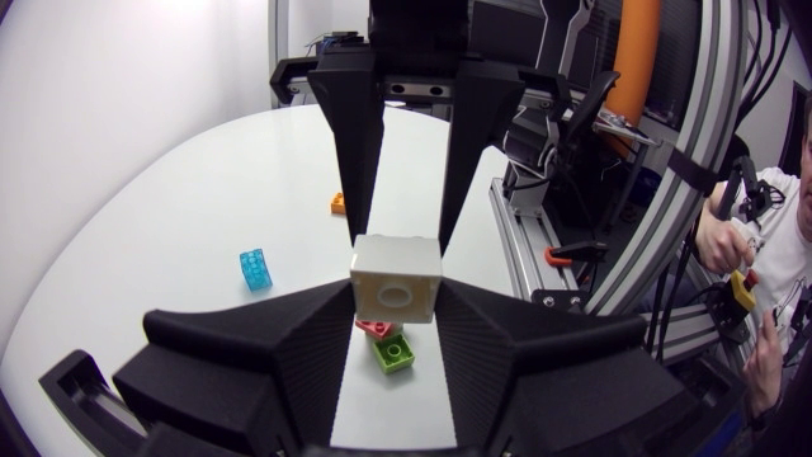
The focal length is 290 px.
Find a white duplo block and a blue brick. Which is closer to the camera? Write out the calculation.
White duplo block: at (396, 282), depth ≈ 9.7 cm
Blue brick: at (255, 268), depth ≈ 31.4 cm
Comparison: 9.7 < 31.4
Answer: white duplo block
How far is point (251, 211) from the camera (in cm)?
45.8
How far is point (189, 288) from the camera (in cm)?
31.2
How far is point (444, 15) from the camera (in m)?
0.117
